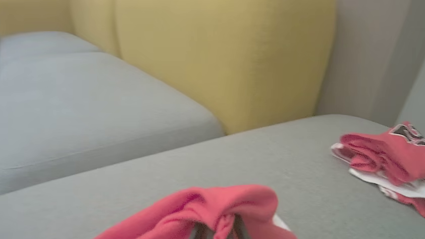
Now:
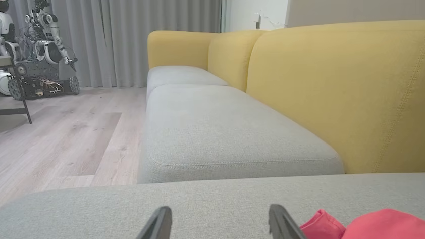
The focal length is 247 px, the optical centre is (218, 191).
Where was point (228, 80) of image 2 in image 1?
[99, 44]
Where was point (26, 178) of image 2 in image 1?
out of view
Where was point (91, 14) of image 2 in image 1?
out of view
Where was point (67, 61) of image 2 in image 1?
out of view
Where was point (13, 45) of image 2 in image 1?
out of view
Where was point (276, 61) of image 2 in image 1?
[141, 19]
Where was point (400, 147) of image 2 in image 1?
[265, 101]
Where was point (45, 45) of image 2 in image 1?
out of view
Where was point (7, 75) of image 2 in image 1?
out of view
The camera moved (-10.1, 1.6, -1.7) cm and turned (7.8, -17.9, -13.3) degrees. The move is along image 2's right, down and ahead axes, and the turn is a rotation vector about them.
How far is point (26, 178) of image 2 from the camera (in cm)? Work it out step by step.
In image 1: out of view, so can't triangulate
Estimated depth: about 114.6 cm
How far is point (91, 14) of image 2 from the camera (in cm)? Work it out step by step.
In image 1: out of view, so can't triangulate
Estimated depth: about 288.8 cm
